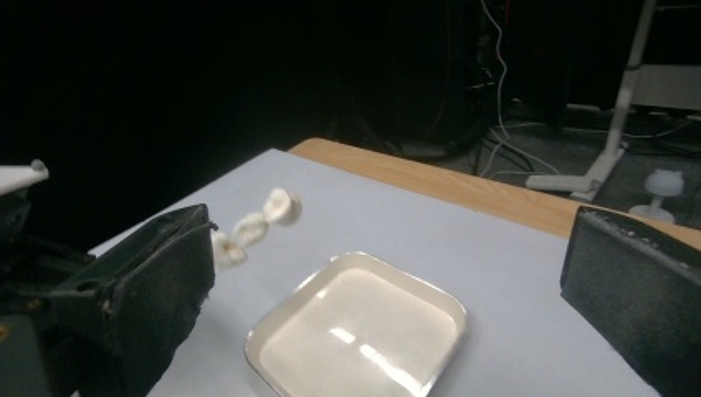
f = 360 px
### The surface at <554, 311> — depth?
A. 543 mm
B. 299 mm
B

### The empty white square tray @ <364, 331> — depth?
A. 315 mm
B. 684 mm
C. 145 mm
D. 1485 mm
A

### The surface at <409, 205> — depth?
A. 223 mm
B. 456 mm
B

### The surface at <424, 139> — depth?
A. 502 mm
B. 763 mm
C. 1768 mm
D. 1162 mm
C

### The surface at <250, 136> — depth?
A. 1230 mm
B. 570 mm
A

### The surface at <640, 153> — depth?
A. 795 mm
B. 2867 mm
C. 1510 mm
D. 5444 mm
C

